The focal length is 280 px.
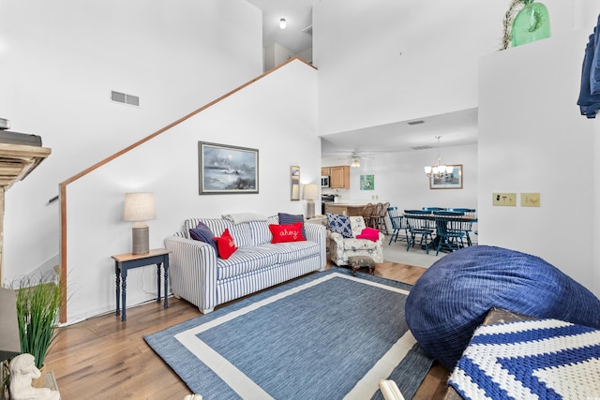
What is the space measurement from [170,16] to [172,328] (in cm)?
463

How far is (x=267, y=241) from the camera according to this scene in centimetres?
420

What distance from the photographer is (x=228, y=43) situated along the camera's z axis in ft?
17.6

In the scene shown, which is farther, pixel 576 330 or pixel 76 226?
pixel 76 226

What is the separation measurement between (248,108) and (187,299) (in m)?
2.94

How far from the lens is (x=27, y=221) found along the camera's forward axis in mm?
3111

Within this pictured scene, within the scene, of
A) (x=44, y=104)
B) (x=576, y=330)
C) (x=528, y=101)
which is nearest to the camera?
(x=576, y=330)

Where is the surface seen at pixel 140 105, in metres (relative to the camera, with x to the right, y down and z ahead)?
(-2.36, -1.40, 4.08)

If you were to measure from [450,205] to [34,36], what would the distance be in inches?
318

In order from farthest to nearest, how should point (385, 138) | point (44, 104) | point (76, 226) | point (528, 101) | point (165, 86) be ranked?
point (385, 138), point (165, 86), point (44, 104), point (76, 226), point (528, 101)

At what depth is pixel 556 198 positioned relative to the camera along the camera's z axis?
7.23 ft

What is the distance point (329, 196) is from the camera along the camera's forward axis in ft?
29.9

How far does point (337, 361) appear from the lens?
80.5 inches

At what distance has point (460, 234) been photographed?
5.19m

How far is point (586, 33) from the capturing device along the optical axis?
208cm

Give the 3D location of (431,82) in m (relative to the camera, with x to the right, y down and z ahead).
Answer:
(2.00, -1.78, 4.20)

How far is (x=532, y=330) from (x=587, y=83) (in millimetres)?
1305

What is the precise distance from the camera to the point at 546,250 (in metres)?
2.26

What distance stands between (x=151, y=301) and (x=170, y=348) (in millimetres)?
1251

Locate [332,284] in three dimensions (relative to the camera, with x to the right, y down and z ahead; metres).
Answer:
(0.43, 1.12, 3.67)

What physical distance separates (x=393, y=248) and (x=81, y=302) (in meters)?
5.38

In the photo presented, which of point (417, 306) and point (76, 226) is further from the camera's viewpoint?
point (76, 226)
